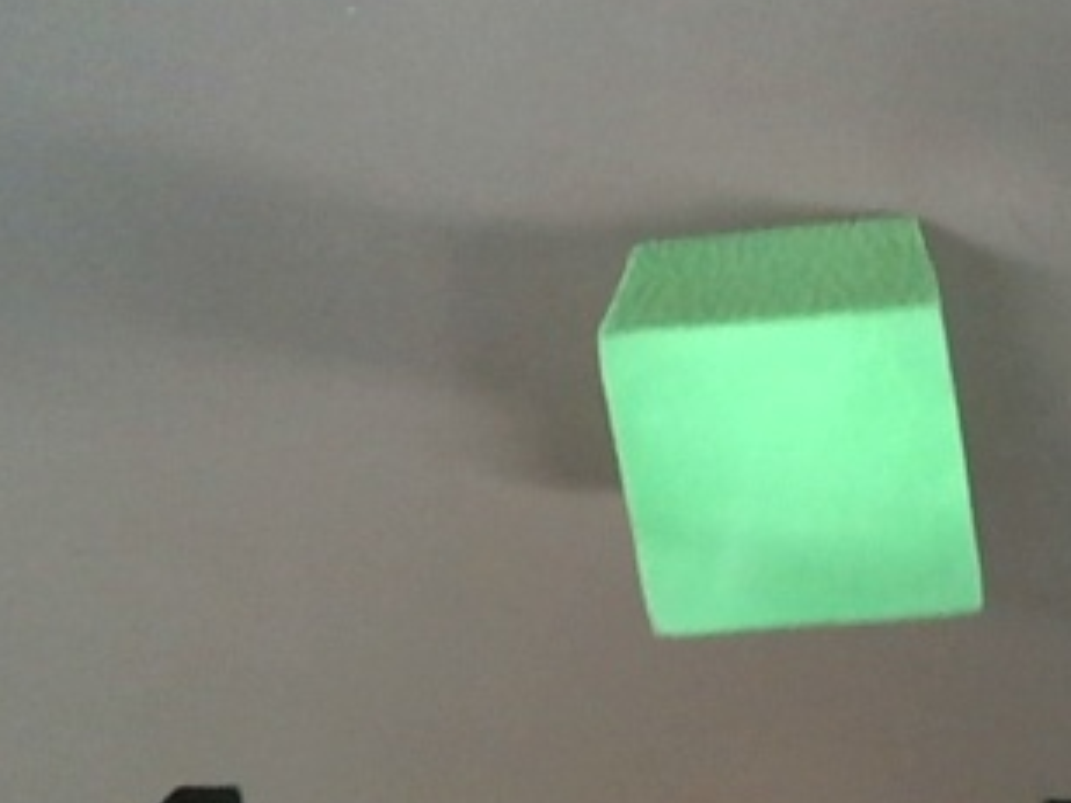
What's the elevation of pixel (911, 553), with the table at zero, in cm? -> About 6.0 cm
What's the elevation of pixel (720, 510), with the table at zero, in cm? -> About 6.0 cm
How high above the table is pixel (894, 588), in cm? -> About 5.9 cm
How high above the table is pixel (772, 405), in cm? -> About 5.9 cm
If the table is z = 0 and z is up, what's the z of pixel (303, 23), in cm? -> About 0.0 cm
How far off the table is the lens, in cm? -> About 27.1 cm
